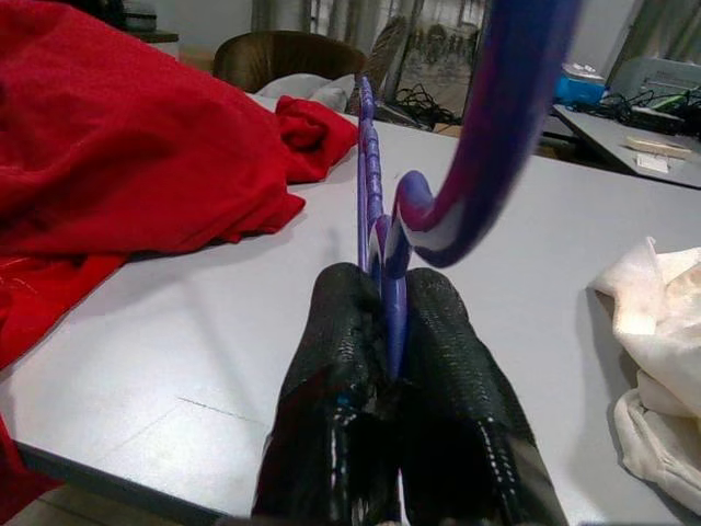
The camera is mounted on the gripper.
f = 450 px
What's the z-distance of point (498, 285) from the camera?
Roughly 343 millimeters from the viewpoint.
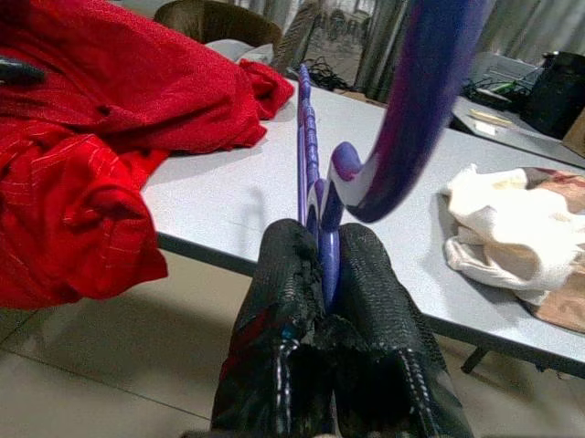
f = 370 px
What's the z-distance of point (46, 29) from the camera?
Roughly 325 millimeters from the viewpoint.
